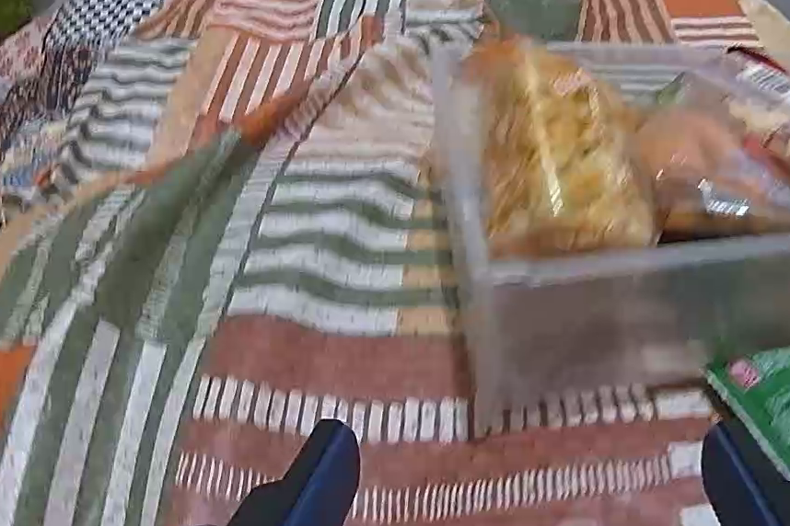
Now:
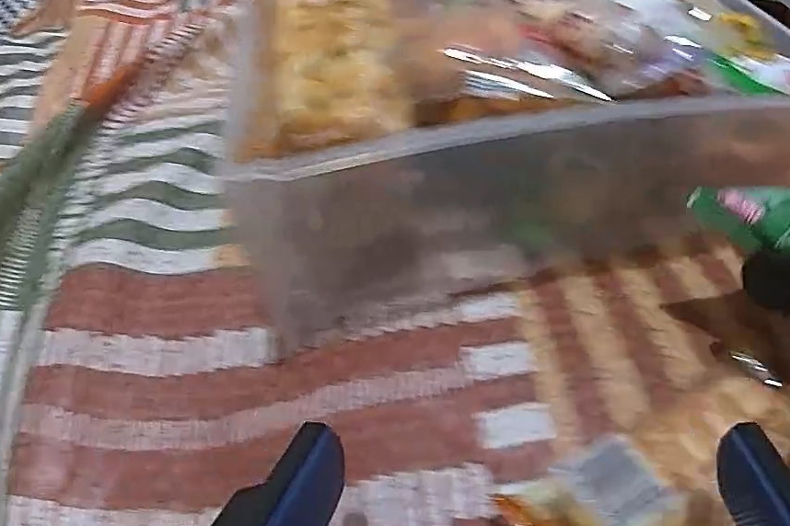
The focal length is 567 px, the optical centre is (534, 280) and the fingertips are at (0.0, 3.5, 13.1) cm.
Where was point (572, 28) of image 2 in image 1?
[788, 144]
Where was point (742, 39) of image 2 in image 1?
out of view
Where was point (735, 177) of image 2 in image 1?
out of view
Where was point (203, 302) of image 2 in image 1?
[385, 367]
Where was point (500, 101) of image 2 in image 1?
[726, 216]
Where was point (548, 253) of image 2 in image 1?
[730, 351]
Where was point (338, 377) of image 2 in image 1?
[539, 463]
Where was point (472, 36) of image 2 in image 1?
[694, 141]
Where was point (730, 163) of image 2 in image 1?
out of view
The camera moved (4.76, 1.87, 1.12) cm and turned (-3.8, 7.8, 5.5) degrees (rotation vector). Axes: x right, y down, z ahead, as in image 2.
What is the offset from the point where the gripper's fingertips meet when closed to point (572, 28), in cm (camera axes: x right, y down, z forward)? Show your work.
In image 1: (788, 144)
Lens distortion: too large to triangulate
Estimated depth ≈ 18.8 cm
Right of the camera ≈ 1.4 cm
Down from the camera ≈ -9.0 cm
From the fingertips = (right, down, depth) - fingertips = (1.4, -9.0, 18.8) - (0.0, 3.5, 13.1) = (1.4, -12.5, 5.7) cm
Between the fingers? no
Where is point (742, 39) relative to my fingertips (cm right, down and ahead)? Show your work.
In image 1: out of view, so can't triangulate
Estimated depth ≈ 24.9 cm
Right of the camera ≈ 10.3 cm
Down from the camera ≈ -11.9 cm
From the fingertips = (right, down, depth) - fingertips = (10.3, -11.9, 24.9) - (0.0, 3.5, 13.1) = (10.3, -15.4, 11.8) cm
Between the fingers? no
